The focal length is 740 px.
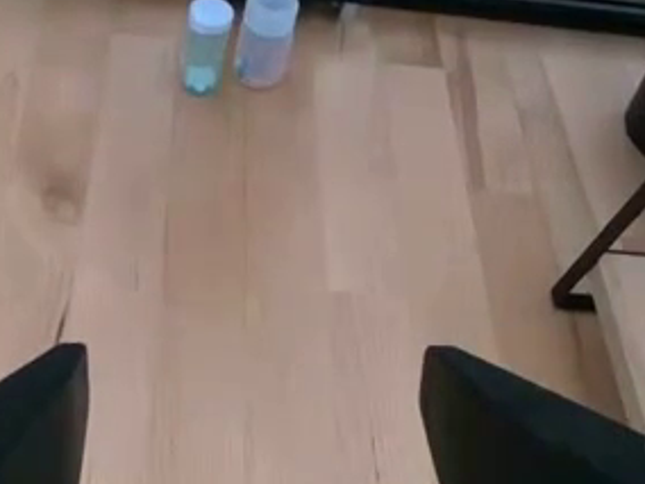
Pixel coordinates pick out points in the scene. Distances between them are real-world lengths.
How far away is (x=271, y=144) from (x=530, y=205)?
0.168m

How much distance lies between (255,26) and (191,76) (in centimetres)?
5.3

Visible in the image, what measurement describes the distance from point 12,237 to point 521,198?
317 millimetres

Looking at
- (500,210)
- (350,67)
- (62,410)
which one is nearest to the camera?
(62,410)

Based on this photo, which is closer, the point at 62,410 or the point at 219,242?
the point at 62,410

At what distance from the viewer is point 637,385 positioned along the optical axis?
388mm

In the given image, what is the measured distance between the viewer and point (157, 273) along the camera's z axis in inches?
15.93

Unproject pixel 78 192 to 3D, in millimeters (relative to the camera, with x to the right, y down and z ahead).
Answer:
(-145, -30, 421)

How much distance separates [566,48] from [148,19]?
312 millimetres

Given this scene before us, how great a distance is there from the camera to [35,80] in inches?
18.08

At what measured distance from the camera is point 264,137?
1.568 ft

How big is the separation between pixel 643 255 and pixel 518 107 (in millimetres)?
156

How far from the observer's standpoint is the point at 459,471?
9.8 centimetres

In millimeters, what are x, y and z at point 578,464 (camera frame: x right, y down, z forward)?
(24, 22, 76)

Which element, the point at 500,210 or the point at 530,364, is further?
the point at 500,210

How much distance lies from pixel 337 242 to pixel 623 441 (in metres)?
0.367

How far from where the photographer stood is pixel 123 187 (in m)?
0.431

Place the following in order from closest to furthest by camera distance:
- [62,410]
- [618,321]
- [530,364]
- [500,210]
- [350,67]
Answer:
[62,410] → [618,321] → [530,364] → [500,210] → [350,67]

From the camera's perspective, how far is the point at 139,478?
34.2 centimetres

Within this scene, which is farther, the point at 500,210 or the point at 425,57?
the point at 425,57

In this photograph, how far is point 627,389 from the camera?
1.285 feet

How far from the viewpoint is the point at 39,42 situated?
18.84 inches

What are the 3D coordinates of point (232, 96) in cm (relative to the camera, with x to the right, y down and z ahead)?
(-6.1, -9.7, 49.1)
